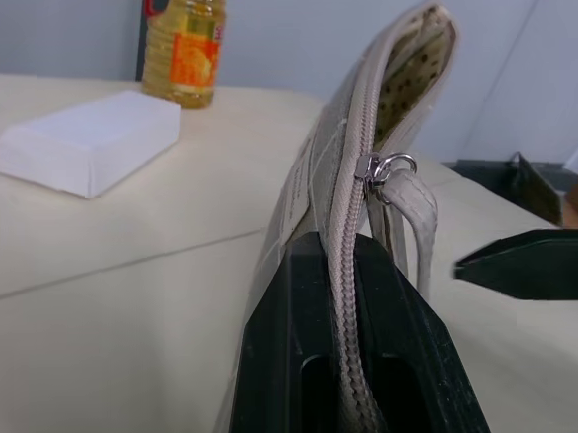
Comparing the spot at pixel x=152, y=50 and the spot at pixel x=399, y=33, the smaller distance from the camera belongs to the spot at pixel x=399, y=33.
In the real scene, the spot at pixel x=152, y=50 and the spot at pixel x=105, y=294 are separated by 387 millimetres, point to point.
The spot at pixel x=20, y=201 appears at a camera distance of 283 millimetres.
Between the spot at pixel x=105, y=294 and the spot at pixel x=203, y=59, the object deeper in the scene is the spot at pixel x=203, y=59.
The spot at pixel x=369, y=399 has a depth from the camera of 60 millimetres.
